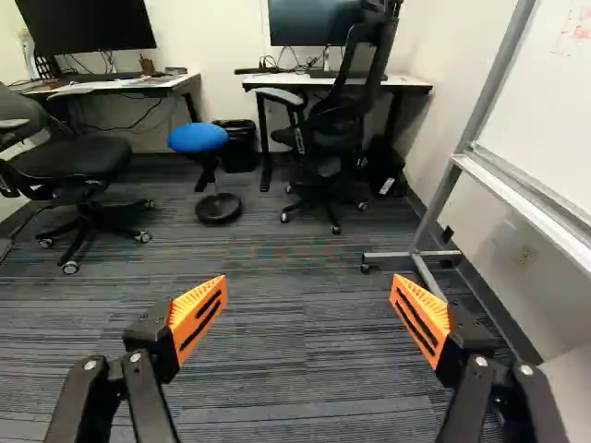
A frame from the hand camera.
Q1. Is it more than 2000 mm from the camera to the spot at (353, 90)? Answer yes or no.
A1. No

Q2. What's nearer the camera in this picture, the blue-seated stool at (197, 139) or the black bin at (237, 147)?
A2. Of the two, the blue-seated stool at (197, 139) and the black bin at (237, 147), the one nearest the camera is the blue-seated stool.

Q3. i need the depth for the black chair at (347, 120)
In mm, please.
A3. The black chair at (347, 120) sits 1130 mm from the camera.

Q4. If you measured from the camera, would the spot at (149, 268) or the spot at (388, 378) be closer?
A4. Of the spot at (388, 378) and the spot at (149, 268), the one nearer the lens is the spot at (388, 378).

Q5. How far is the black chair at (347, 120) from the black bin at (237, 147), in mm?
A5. The actual distance between the black chair at (347, 120) and the black bin at (237, 147) is close to 1142 mm.

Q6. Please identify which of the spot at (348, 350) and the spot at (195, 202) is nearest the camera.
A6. Of the spot at (348, 350) and the spot at (195, 202), the camera is closer to the spot at (348, 350).

